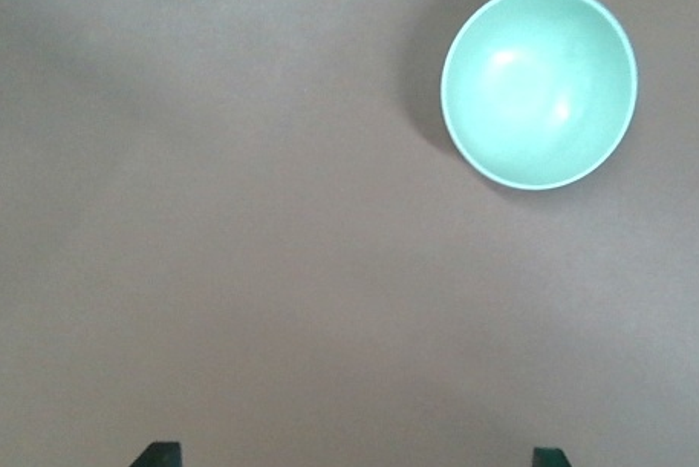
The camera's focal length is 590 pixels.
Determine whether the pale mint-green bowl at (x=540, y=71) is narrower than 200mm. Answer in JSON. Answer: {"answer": true}
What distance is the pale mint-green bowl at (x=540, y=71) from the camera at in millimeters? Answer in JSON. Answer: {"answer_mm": 441}
